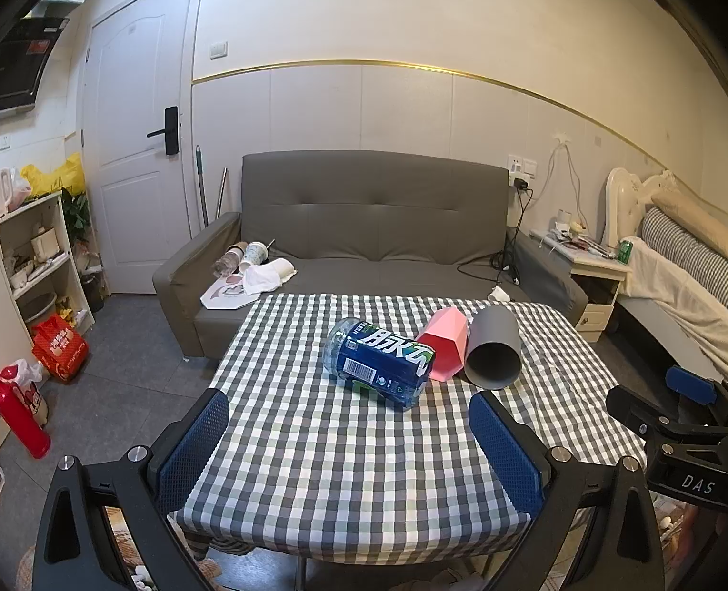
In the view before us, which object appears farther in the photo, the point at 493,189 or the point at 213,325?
the point at 493,189

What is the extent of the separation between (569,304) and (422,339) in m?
0.764

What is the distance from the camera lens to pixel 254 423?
265 mm

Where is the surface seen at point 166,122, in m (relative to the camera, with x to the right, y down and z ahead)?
(-0.937, -0.865, 0.998)

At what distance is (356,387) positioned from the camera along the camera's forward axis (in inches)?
12.81

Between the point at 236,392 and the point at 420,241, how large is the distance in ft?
3.398

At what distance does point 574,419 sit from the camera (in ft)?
0.885

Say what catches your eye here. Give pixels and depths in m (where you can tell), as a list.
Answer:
- red flask [18,411]
- grey round cup [493,348]
- blue-labelled plastic bottle [381,362]: 0.284 m
- pink faceted cup [445,344]: 0.318 m

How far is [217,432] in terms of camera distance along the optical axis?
0.088 meters

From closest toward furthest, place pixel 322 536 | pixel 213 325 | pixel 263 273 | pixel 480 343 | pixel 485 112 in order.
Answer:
pixel 322 536 < pixel 480 343 < pixel 213 325 < pixel 263 273 < pixel 485 112

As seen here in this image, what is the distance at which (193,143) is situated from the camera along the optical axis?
43.06 inches

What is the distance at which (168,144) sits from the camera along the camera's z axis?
3.477ft

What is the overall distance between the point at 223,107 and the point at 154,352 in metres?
1.158

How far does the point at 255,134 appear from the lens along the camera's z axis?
1106 millimetres

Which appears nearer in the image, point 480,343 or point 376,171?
point 480,343

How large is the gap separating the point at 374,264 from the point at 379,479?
38.94 inches

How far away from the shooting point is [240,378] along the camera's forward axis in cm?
32.0

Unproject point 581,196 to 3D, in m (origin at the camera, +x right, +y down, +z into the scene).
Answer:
(1.199, -0.555, 1.219)
